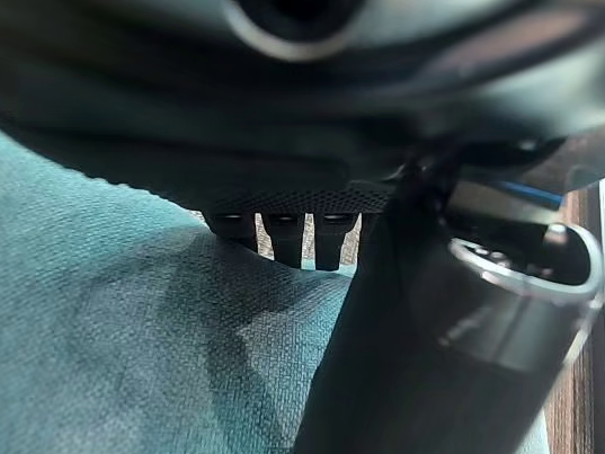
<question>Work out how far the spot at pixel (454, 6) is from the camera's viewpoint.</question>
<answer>Around 47 millimetres.</answer>
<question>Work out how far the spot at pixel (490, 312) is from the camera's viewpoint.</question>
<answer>Around 59 millimetres.</answer>
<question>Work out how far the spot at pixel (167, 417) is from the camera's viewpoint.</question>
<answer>Around 110 millimetres.</answer>
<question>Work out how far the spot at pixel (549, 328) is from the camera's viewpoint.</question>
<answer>Around 57 millimetres.</answer>
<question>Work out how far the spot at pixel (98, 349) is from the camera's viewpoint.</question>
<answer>Around 116 millimetres.</answer>
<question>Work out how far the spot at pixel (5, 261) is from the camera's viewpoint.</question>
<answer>Around 127 millimetres.</answer>
